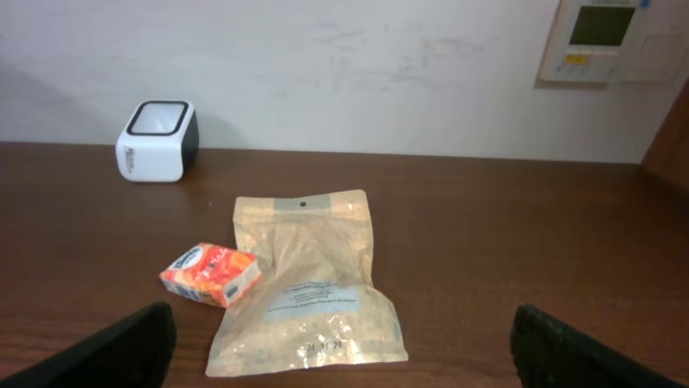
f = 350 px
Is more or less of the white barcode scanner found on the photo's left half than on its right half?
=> more
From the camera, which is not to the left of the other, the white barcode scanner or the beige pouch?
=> the beige pouch
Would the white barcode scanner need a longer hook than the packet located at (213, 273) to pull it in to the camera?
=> yes
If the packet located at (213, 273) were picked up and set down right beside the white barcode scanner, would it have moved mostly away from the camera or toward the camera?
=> away from the camera
